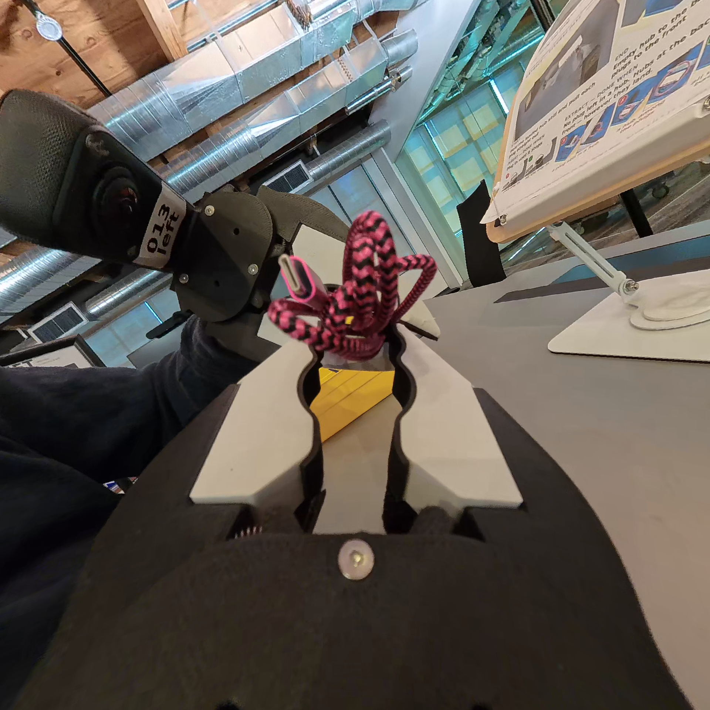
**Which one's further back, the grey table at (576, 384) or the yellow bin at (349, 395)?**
The yellow bin is further.

